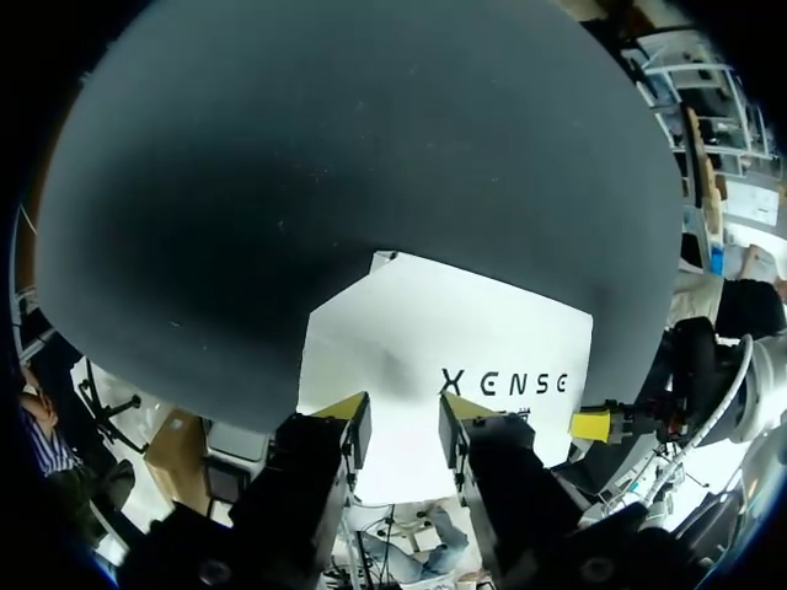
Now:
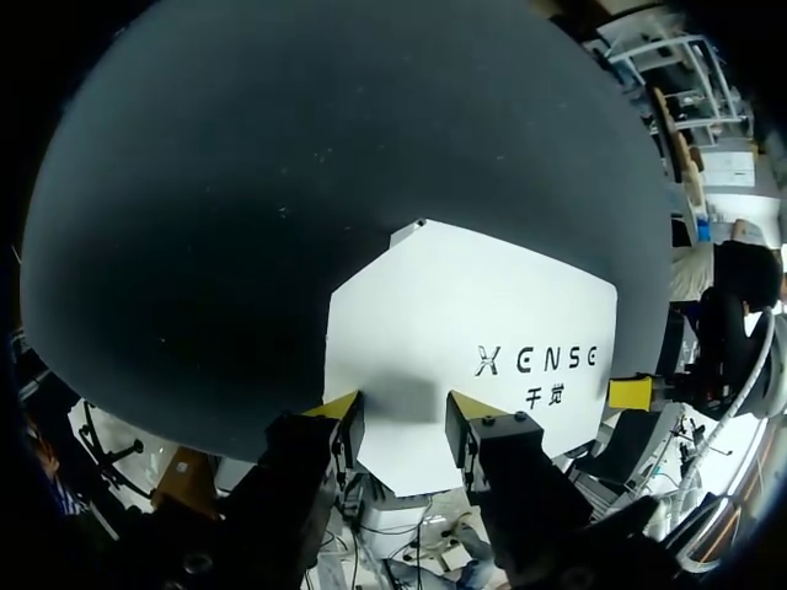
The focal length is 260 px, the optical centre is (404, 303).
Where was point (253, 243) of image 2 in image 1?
[255, 251]
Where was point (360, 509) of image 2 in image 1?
hidden
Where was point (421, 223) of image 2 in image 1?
[393, 255]
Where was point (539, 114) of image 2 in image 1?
[547, 133]
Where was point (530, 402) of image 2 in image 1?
hidden
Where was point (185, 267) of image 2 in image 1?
[196, 265]
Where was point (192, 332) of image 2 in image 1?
[201, 320]
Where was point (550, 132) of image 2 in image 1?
[556, 152]
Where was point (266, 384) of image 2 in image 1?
[260, 367]
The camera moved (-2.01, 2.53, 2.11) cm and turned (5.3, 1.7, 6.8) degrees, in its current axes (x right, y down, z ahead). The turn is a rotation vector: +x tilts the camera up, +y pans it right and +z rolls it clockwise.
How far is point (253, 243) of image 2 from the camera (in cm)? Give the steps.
Match in image 1: (255, 251)
Lens distortion: too large to triangulate
Depth by eye ≈ 12.6 cm
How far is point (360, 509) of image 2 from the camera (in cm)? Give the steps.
Match in image 1: hidden, so can't triangulate
Depth by eye ≈ 80.2 cm
